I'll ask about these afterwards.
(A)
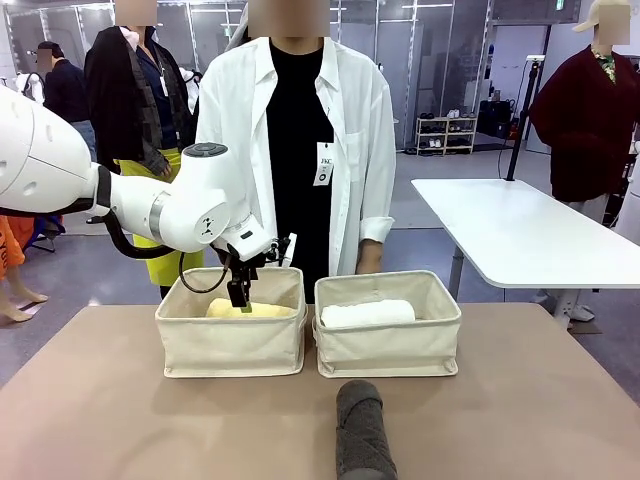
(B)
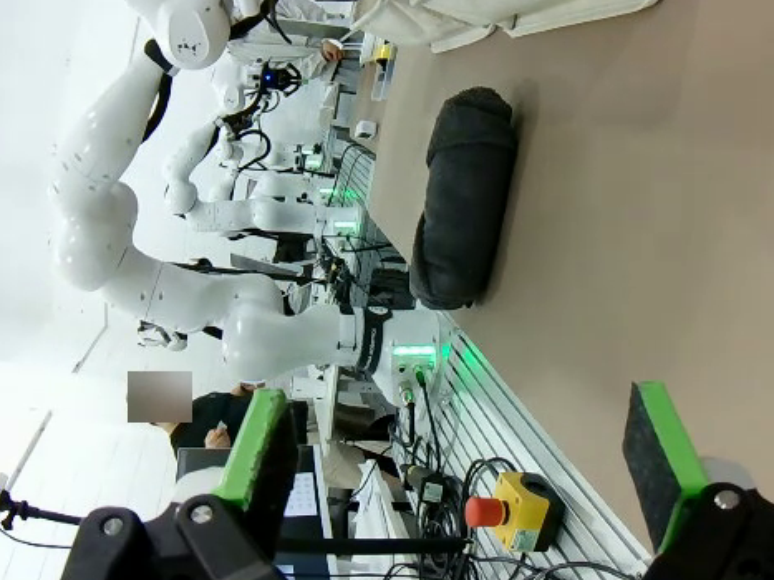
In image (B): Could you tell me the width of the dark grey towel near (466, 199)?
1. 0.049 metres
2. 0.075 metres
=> 2. 0.075 metres
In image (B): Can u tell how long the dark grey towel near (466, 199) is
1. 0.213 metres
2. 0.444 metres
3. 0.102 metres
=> 1. 0.213 metres
